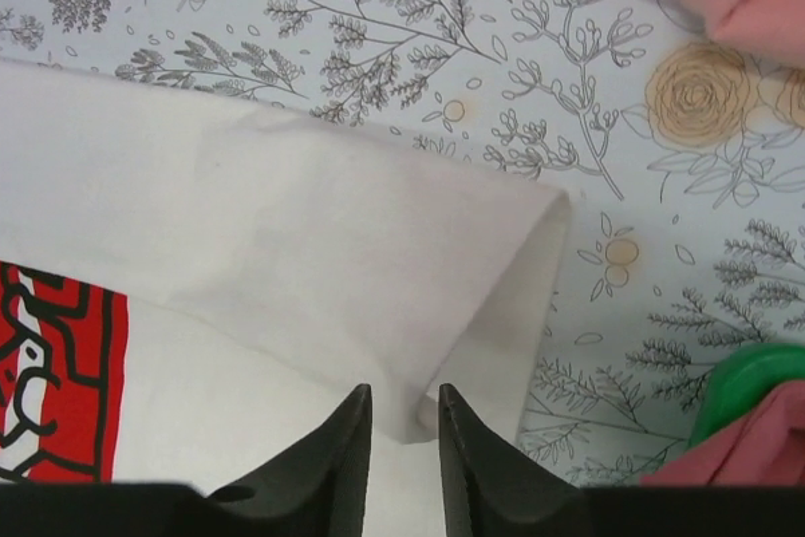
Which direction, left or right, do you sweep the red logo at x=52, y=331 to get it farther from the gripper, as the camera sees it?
Left
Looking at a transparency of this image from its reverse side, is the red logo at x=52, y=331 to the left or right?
Right
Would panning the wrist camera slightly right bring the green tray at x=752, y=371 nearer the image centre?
Yes
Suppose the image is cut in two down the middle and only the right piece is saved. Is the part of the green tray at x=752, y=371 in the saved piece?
Yes
